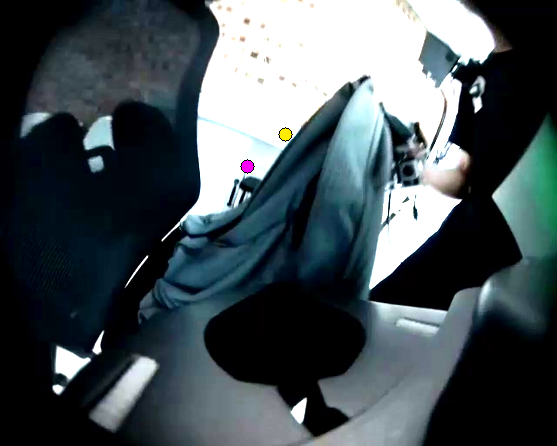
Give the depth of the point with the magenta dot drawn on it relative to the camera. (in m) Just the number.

0.408

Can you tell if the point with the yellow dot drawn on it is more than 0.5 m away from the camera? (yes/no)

No.

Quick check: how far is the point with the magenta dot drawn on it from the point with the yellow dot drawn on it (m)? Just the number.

0.160

